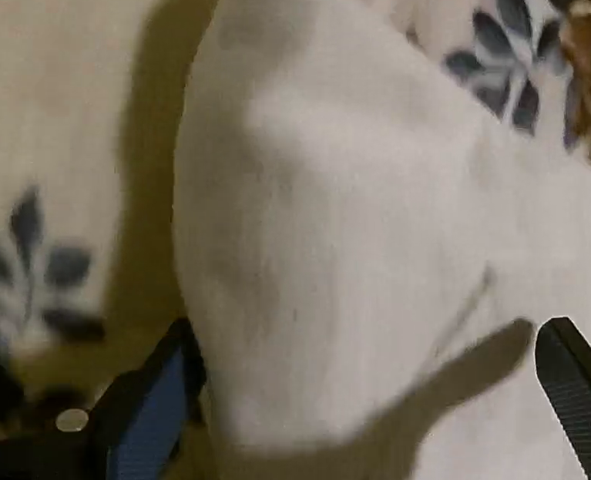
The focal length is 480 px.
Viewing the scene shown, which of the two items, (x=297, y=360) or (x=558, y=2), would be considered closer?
(x=297, y=360)

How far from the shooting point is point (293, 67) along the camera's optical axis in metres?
0.092

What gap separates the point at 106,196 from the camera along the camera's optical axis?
11.1cm

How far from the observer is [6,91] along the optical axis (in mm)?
90

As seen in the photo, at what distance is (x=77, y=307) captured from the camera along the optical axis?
11.6 cm

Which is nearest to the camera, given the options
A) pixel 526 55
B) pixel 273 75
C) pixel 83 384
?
pixel 273 75

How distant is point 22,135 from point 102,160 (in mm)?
21

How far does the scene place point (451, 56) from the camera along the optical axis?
14.8 cm

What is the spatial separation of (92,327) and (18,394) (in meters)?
0.031

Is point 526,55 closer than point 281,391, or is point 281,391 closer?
point 281,391

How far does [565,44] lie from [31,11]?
0.704ft

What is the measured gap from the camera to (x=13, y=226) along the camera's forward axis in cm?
10.1

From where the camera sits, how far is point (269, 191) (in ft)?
0.305

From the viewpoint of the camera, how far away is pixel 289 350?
0.326 feet

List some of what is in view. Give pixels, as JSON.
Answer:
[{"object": "white pants", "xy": [366, 253]}]

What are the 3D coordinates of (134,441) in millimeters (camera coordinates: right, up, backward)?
(-31, -38, -80)

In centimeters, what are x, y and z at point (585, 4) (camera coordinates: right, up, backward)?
(14.5, 11.9, -18.6)
